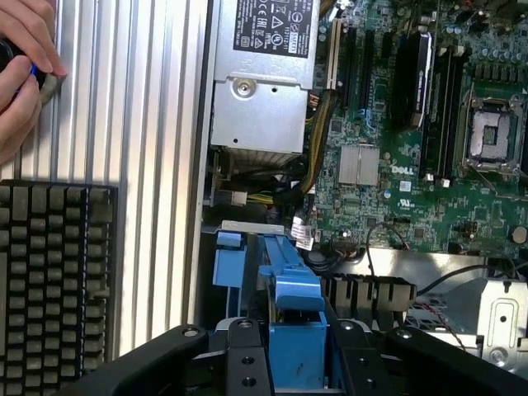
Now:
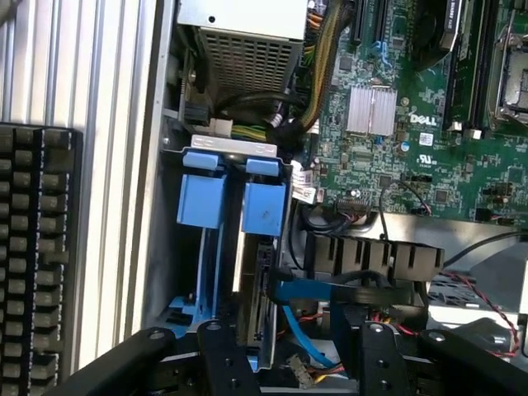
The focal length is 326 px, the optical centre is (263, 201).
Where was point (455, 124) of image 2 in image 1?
[428, 175]
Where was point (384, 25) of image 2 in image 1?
[367, 93]
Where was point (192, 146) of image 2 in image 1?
[222, 228]
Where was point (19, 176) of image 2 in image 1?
[69, 228]
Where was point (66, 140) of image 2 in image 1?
[106, 197]
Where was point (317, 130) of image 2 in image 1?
[314, 189]
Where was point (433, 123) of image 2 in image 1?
[411, 172]
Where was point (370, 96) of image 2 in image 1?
[358, 154]
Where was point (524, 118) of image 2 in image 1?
[486, 166]
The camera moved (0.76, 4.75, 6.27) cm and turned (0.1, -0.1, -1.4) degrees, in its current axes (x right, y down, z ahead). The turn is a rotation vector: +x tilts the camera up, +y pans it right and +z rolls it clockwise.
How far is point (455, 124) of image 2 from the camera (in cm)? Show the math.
Match in image 1: (428, 175)
Lens distortion: small
With the camera's turn undone = (428, 175) rotated by (-0.1, 0.1, 1.4) degrees = (429, 180)
Shift in y = 180 - 124 = 56 px
Pixels from centre = 180 - 201 = -21 px
Depth = (focal length * move down - pixels from centre * move ahead) / shift = (326 * 4.75 - (-21) * 6.27) / 56 = (1548.5 - (-131.67)) / 56 = 1680.17 / 56 = 30.0 cm
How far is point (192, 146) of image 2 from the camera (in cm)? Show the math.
Match in image 1: (222, 228)
Lens distortion: small
With the camera's turn undone = (222, 228) rotated by (-0.1, 0.1, 1.4) degrees = (222, 228)
Shift in y = 228 - 146 = 82 px
Pixels from centre = 228 - 201 = 27 px
Depth = (focal length * move down - pixels from centre * move ahead) / shift = (326 * 4.75 - 27 * 6.27) / 82 = (1548.5 - 169.29) / 82 = 1379.21 / 82 = 16.8 cm
